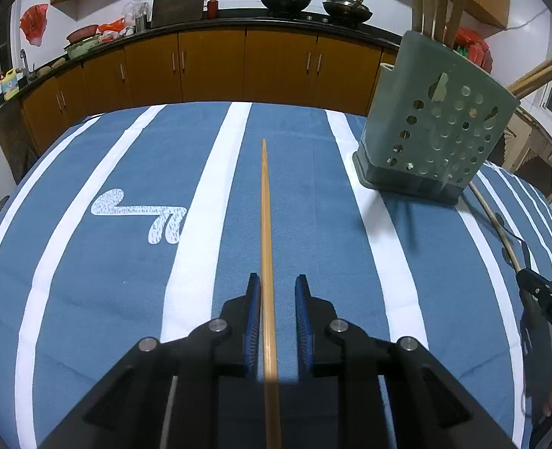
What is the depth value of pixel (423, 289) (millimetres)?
135 millimetres

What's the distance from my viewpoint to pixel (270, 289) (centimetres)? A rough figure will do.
13 centimetres

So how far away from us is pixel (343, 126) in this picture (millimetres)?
277 millimetres

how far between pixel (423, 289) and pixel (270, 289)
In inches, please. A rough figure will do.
4 inches

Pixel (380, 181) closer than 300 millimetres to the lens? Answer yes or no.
yes

